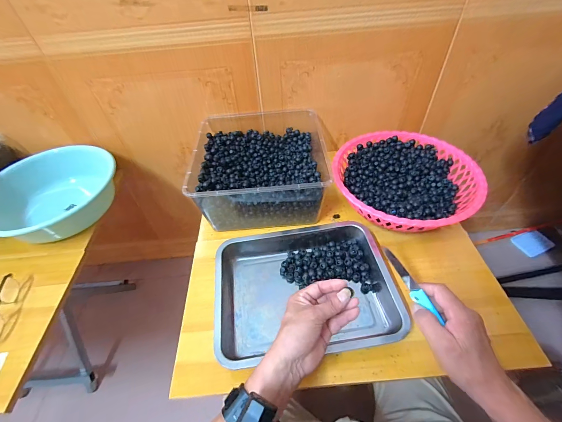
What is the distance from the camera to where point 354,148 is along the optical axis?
2.214ft

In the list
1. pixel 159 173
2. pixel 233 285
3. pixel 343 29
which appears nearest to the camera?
pixel 233 285

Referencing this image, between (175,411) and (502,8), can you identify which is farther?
(175,411)

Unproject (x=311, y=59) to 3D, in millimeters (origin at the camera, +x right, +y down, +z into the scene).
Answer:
(71, -353, 635)

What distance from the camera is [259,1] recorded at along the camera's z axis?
1.795 ft

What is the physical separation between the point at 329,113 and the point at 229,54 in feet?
0.952

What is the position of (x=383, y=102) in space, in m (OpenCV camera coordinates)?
(0.272, -0.288, 0.724)

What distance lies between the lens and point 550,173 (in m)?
1.112

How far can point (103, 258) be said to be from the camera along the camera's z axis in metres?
0.899

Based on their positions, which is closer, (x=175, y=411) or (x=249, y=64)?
(x=249, y=64)

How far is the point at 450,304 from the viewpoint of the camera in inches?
13.02

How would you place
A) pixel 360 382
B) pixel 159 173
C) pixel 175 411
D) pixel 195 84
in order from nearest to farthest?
pixel 360 382, pixel 195 84, pixel 159 173, pixel 175 411

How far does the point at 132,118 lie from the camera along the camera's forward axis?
2.319 ft

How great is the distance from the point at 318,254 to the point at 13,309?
0.617 m

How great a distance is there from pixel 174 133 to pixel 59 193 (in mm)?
343

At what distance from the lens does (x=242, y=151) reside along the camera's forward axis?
0.717 m

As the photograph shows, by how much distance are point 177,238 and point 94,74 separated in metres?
0.632

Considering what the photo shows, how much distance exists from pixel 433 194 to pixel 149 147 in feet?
2.425

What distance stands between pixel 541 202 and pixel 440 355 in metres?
1.309

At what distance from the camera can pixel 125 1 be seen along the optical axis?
0.540m

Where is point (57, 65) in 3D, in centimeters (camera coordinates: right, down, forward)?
(-49.8, -32.3, 60.9)

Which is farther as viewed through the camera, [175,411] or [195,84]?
[175,411]

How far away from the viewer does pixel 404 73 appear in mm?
669
